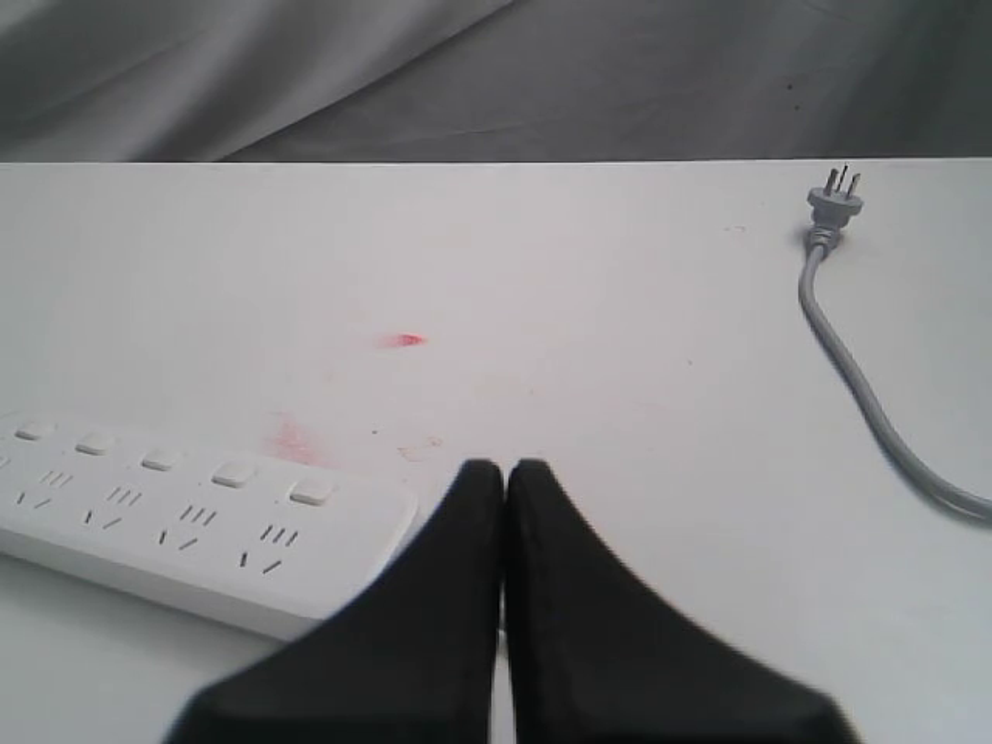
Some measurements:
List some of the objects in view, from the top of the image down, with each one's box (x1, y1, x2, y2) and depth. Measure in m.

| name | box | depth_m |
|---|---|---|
| gray power plug cable | [798, 166, 992, 522] | 0.509 |
| white power strip | [0, 414, 417, 639] | 0.312 |

